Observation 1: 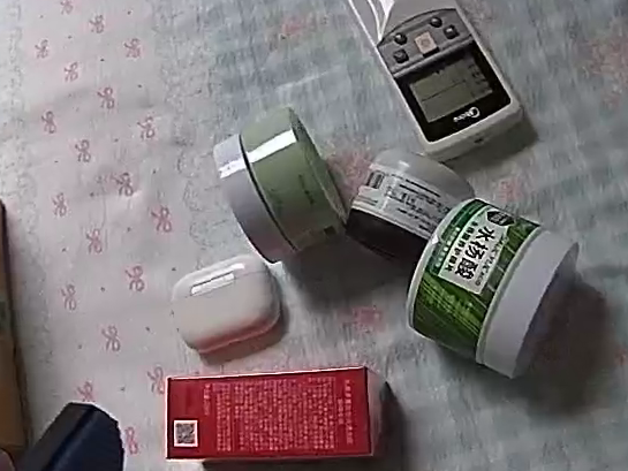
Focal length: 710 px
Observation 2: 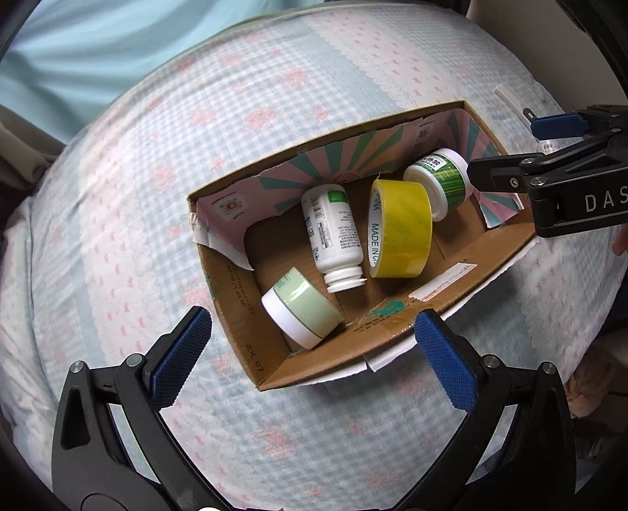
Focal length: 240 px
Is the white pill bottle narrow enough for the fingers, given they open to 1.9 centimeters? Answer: No
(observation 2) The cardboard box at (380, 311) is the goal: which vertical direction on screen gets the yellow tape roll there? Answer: down
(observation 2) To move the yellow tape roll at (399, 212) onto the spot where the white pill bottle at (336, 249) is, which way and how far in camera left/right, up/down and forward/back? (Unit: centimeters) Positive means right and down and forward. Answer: -4.8, 3.1, 4.0
